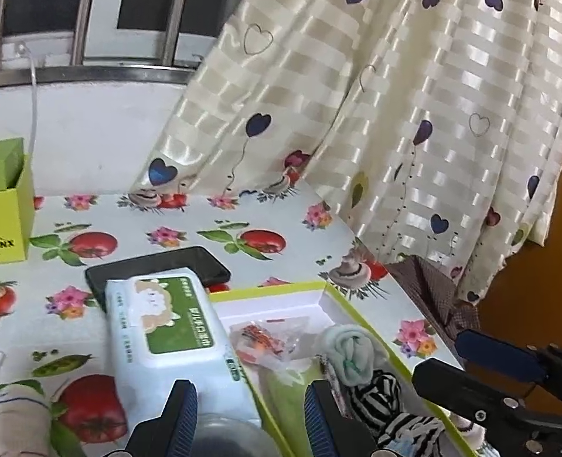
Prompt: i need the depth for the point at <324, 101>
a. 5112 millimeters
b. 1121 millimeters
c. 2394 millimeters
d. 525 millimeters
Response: d

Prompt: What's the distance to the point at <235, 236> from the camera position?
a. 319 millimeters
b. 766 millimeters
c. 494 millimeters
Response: c

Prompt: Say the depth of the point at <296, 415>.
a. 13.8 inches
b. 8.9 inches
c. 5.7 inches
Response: b

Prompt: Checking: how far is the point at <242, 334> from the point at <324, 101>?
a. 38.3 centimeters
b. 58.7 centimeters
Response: a

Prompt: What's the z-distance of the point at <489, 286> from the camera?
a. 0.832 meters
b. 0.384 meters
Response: a

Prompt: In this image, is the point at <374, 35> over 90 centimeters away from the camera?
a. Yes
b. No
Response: b

